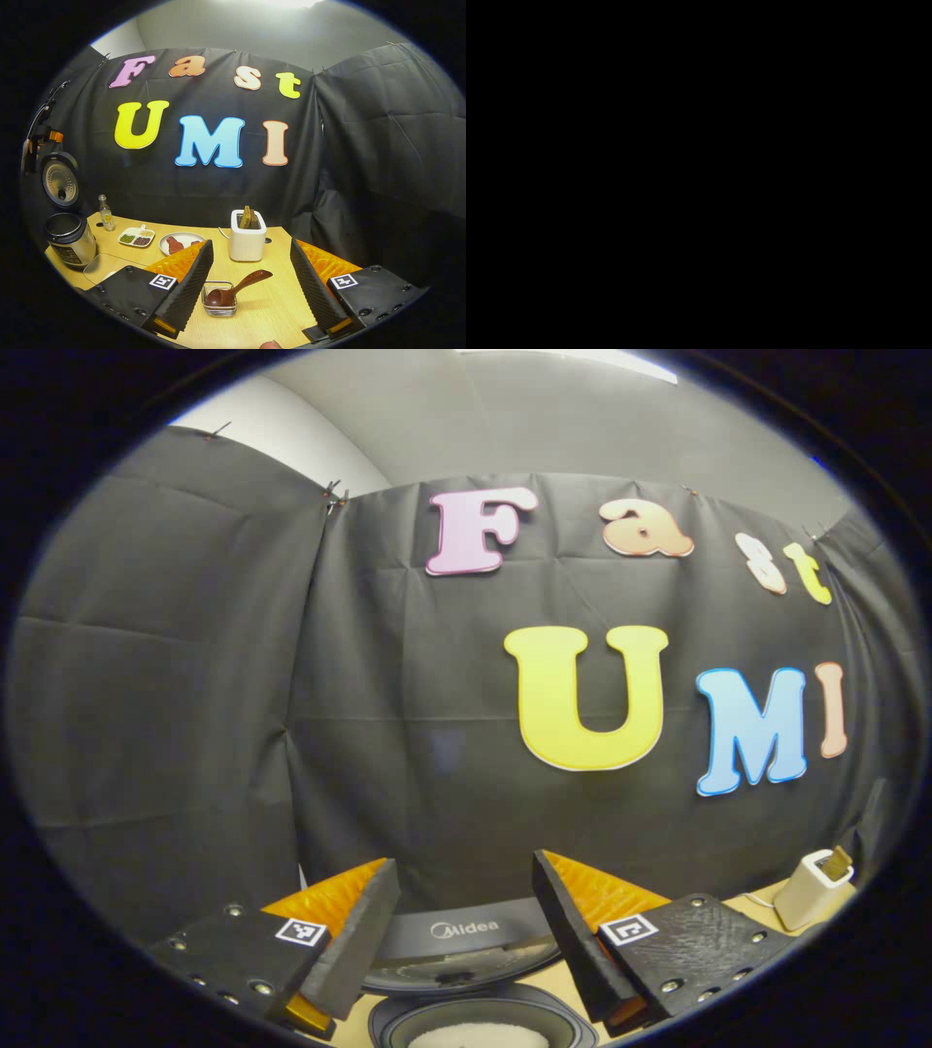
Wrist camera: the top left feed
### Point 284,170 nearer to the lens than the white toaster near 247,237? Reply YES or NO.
NO.

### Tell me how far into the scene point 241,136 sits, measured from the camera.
About 32.9 inches.

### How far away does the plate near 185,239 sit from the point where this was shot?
About 23.5 inches.

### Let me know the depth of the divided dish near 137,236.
About 21.3 inches.

